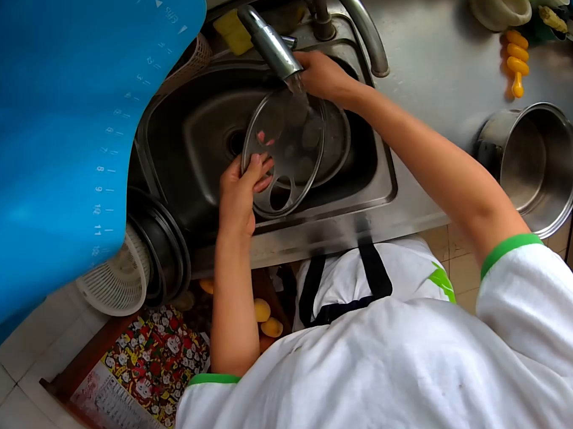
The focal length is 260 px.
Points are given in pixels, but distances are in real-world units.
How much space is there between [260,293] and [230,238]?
1.484ft

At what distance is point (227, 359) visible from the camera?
0.317 meters

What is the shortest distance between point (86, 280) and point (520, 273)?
2.651 ft

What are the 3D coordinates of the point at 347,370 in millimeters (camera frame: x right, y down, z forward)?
(47, 126, 178)

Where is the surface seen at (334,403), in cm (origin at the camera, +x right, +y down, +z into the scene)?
(3.5, 14.7, 15.9)

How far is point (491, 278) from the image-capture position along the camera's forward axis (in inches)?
6.71

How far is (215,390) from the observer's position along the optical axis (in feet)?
0.811

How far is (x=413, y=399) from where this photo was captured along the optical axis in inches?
5.14

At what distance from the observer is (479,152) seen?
0.319m

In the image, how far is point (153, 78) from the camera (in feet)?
0.348

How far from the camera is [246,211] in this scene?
1.165ft

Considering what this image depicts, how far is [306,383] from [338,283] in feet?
0.711

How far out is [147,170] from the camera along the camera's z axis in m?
0.562

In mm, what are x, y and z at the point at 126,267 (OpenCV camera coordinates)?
(-390, 128, 536)

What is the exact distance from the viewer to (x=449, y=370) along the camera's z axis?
0.131 meters

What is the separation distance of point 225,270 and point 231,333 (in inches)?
3.57
